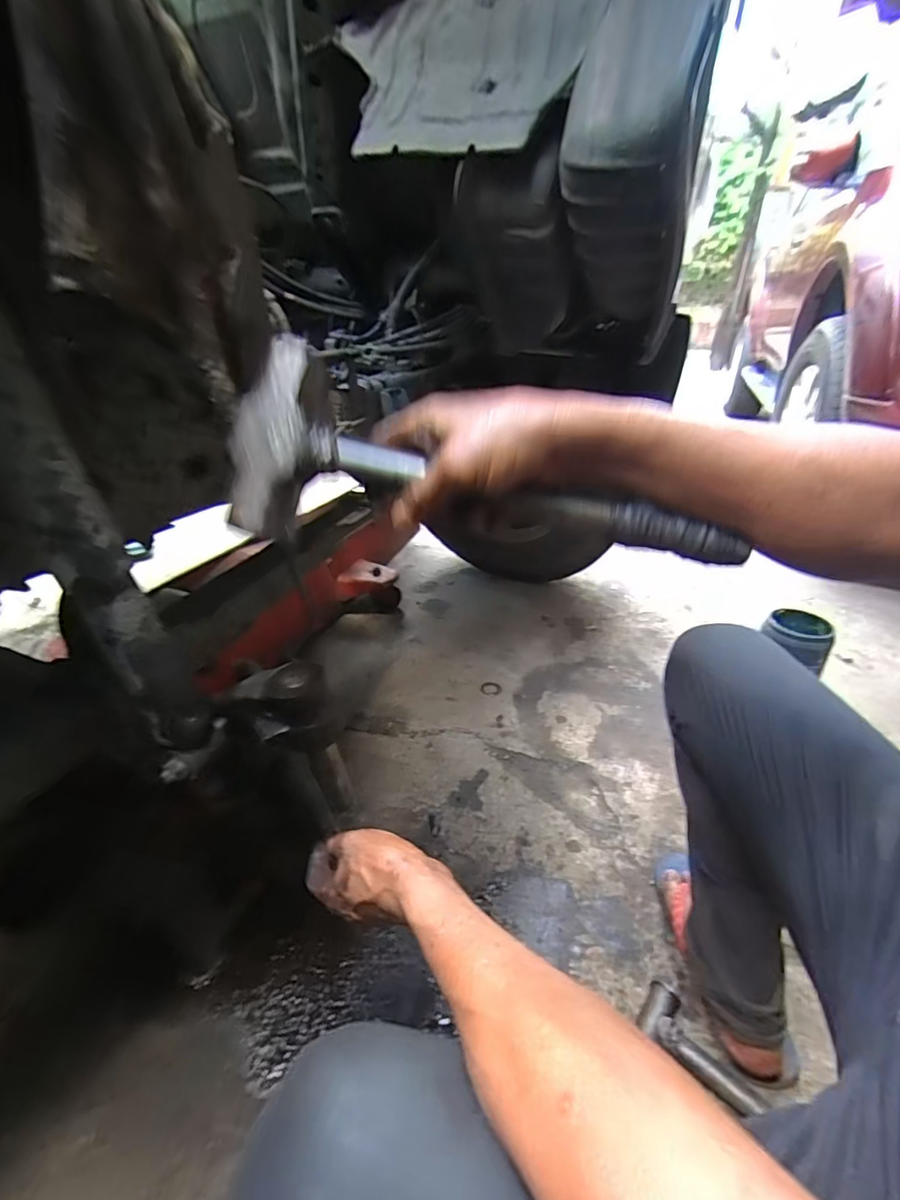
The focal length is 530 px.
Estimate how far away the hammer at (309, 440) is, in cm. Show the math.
Opposite edges: (268, 347), (743, 562)
Actual size across the line of sight ~ 35.3 cm
Apparent size = sqrt((743 - 268)**2 + (562 - 347)**2) = 521 px
Depth = focal length * actual size / apparent size = 530 * 35.3 / 521 = 35.9 cm
